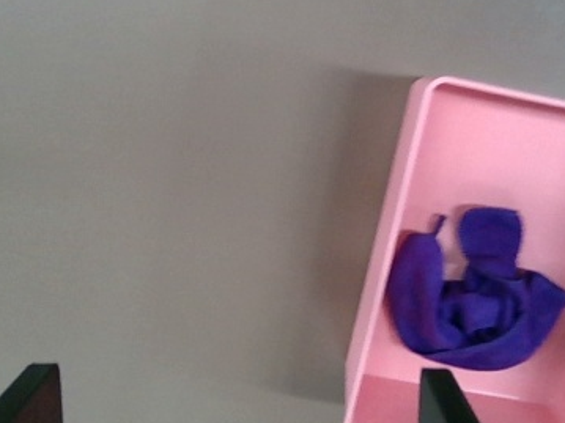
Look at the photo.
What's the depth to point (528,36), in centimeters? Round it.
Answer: Looks like 53 cm.
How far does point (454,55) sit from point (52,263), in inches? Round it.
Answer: They're about 17 in apart.
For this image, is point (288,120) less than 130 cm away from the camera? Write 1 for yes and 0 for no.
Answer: 1
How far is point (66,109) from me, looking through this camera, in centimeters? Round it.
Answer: 55 cm.
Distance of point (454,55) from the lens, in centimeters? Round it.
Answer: Maybe 53 cm.
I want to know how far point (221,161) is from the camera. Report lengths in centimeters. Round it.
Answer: Somewhere near 57 cm.
